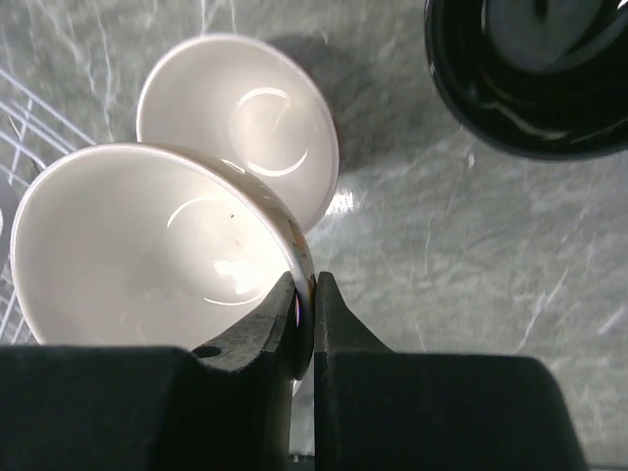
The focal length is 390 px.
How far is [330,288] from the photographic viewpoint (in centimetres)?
12.2

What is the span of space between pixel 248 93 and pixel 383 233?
5.15 inches

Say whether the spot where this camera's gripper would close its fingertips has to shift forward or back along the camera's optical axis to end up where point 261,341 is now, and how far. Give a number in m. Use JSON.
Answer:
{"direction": "back", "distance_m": 0.068}

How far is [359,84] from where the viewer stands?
0.23 m

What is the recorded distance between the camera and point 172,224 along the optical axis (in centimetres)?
17.9

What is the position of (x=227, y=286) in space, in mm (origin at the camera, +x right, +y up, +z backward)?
(-46, -26, -188)

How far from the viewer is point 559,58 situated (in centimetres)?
17.2

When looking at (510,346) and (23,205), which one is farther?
(510,346)

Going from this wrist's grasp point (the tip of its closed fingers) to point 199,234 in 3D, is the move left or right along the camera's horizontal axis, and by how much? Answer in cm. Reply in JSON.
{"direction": "left", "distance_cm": 5.2}

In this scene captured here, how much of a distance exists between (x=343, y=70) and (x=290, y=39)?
0.122 feet

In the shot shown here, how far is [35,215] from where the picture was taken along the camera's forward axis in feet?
0.45

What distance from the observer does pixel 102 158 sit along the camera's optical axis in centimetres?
13.1

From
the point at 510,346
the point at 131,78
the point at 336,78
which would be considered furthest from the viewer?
the point at 510,346

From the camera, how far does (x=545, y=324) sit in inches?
10.81

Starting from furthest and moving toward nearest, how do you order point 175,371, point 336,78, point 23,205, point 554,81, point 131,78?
point 131,78 → point 336,78 → point 554,81 → point 23,205 → point 175,371

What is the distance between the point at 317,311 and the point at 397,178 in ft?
0.55

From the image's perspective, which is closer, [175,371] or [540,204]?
[175,371]

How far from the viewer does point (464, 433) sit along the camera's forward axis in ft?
0.10

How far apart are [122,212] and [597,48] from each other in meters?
0.22

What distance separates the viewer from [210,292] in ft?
0.62

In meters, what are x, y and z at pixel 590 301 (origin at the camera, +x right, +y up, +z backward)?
(0.183, -0.047, -0.260)

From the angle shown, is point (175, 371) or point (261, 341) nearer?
point (175, 371)

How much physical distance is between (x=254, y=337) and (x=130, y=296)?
11.7 centimetres

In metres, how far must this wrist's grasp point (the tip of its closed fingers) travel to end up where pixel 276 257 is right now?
0.03

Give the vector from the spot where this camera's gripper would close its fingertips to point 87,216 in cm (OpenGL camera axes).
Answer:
(-8.9, 2.5, -0.5)

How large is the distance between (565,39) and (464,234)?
126mm

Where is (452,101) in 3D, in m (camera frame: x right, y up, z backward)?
(0.053, 0.053, -0.154)
